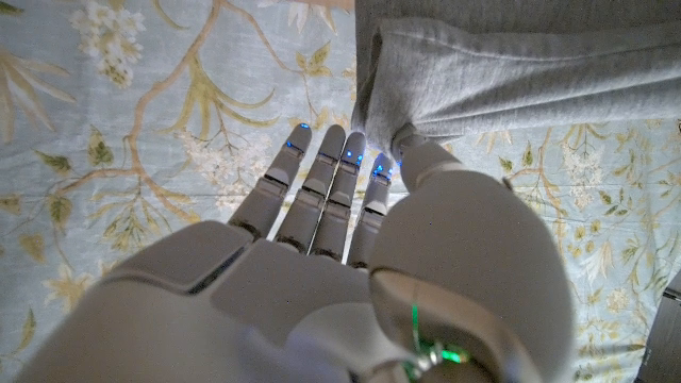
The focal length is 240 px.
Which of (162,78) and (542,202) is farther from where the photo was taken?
(542,202)

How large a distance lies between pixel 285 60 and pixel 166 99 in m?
0.160

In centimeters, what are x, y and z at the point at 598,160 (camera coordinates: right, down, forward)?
(54.3, -7.8, 50.6)

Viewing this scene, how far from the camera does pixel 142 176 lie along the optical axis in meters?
0.314

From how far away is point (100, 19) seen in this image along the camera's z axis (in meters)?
0.274

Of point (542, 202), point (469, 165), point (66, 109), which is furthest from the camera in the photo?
point (542, 202)

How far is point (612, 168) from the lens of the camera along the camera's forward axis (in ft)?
1.709

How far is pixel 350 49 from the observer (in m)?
0.343

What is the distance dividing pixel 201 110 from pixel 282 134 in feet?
0.349

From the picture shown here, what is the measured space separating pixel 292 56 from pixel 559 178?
55.7 cm

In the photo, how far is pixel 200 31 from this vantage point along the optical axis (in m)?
0.298

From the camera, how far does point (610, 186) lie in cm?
53.0

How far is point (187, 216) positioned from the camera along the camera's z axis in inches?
13.21

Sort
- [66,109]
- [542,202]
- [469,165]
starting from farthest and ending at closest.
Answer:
[542,202] > [469,165] > [66,109]

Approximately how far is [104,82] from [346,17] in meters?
0.315

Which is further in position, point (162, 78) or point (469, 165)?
point (469, 165)

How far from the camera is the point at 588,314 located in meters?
0.590

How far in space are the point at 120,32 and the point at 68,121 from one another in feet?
0.388

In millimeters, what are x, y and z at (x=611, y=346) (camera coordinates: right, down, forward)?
(715, 364, 634)

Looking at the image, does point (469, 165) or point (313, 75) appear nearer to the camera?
point (313, 75)

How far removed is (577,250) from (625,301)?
0.836 ft

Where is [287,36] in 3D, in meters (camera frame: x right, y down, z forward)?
(-0.077, -0.205, 0.321)

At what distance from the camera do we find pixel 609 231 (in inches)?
21.81
